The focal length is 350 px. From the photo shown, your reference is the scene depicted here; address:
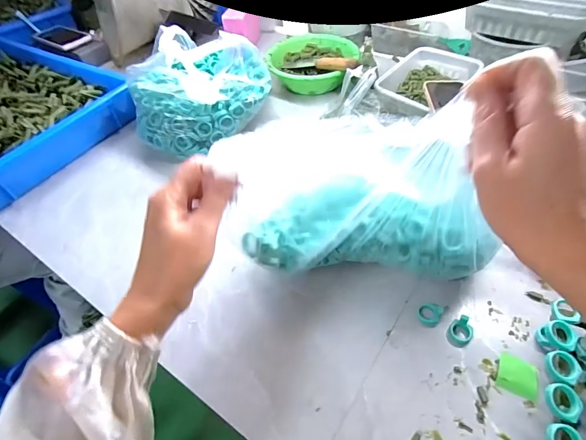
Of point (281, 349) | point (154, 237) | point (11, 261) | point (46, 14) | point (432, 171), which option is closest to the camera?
point (154, 237)

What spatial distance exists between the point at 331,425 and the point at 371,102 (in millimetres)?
536

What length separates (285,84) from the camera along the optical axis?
76.7cm

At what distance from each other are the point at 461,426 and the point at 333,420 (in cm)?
12.8

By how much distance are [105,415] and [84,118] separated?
0.600m

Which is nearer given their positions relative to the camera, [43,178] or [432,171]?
[432,171]

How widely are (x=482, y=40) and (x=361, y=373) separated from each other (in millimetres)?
714

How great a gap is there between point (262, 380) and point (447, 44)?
860 mm

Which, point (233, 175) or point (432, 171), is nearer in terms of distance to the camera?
point (233, 175)

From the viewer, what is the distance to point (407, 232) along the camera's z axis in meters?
0.379

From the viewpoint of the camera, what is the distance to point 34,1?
102.9cm

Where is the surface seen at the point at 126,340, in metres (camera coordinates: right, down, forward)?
(-0.115, 0.083, 0.246)

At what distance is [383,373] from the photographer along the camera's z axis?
15.09 inches

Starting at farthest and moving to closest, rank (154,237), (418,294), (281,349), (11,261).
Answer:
(11,261)
(418,294)
(281,349)
(154,237)

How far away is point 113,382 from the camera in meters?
0.243

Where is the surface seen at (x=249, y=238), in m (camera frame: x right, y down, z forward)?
(-0.045, 0.019, 0.365)

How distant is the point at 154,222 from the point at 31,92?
0.761 m

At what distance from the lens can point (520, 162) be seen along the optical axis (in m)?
0.194

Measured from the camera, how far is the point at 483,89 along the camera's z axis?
22.4 centimetres

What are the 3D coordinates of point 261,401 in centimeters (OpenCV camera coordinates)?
(-3.3, 19.2, 36.8)

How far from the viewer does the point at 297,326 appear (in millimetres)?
414

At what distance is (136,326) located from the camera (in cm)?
25.0

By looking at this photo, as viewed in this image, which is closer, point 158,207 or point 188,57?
point 158,207
